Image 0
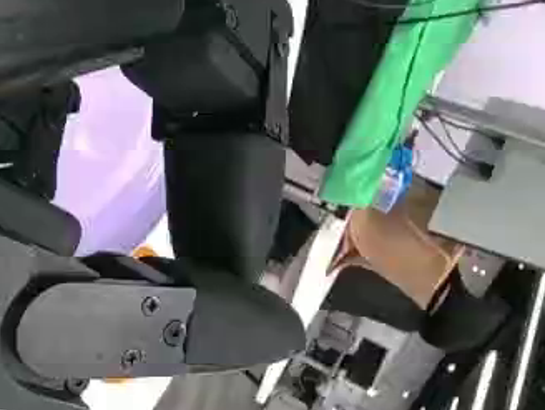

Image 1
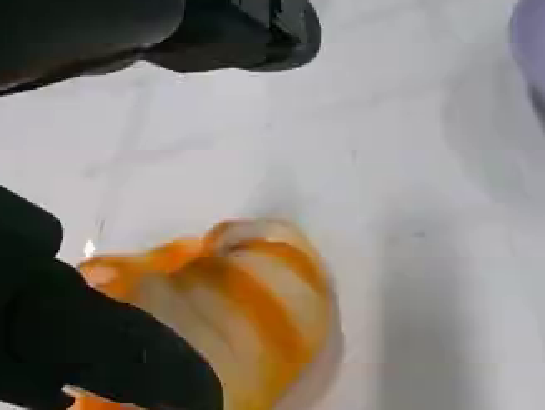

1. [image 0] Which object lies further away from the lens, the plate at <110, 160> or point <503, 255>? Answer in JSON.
{"answer": "point <503, 255>"}
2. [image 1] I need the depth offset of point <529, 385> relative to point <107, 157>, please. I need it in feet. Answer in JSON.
{"answer_ft": -0.6}
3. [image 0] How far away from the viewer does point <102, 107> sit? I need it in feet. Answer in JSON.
{"answer_ft": 1.2}
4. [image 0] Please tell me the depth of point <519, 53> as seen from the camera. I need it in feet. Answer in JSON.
{"answer_ft": 7.3}
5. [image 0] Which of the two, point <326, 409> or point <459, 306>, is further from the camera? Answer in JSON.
{"answer": "point <326, 409>"}
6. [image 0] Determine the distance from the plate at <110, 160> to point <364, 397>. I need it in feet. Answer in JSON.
{"answer_ft": 18.3}
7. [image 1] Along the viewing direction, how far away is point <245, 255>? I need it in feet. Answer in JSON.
{"answer_ft": 0.7}
